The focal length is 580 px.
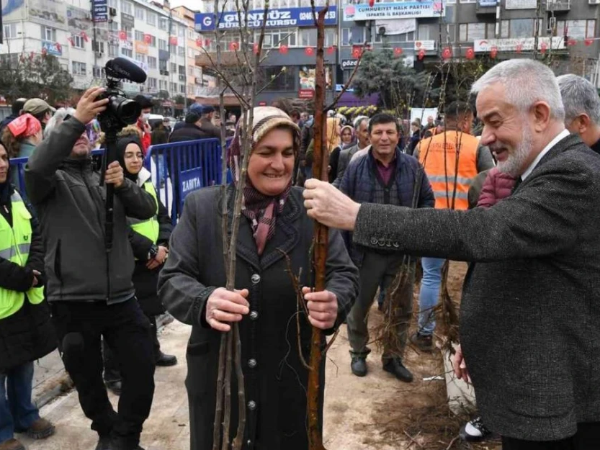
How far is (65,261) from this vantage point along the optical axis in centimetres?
294

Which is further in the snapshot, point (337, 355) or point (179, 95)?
point (179, 95)

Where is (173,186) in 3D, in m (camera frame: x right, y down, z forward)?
(-1.25, -0.38, 5.80)

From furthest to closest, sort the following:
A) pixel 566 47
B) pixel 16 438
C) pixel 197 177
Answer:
pixel 566 47 > pixel 197 177 > pixel 16 438

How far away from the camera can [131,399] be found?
3.02 m

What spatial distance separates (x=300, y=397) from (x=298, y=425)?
10 centimetres

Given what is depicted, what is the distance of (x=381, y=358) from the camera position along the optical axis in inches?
174

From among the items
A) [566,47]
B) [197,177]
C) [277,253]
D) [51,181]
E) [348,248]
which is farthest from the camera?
[566,47]

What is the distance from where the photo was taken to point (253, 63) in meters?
1.43

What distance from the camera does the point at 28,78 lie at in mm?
30986

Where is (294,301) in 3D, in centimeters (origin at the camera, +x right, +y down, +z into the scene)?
(-2, 26, 198)

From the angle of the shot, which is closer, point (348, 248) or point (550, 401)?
point (550, 401)

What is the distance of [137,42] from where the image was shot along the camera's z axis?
2539 inches

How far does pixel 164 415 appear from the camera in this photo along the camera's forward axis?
11.9 feet

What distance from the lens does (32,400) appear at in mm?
3717

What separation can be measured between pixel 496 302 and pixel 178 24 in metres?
78.9

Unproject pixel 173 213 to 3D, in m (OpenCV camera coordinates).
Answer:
(-1.25, -0.11, 5.79)

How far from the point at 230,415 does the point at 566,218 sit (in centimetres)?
125

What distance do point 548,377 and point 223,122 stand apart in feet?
3.61

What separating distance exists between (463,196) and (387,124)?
121 cm

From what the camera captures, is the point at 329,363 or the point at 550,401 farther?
the point at 329,363

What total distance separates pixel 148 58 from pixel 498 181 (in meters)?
68.2

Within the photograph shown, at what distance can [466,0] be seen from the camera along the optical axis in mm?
45910
